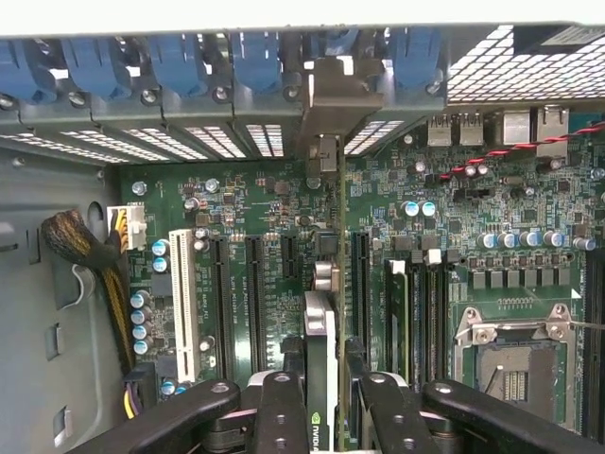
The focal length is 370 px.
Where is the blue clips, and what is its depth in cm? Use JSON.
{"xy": [256, 61], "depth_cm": 9.3}
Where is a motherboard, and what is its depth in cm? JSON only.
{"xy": [256, 199], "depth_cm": 21.6}
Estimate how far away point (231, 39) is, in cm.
9.0
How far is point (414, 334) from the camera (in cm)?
22.2
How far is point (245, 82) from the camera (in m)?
0.10
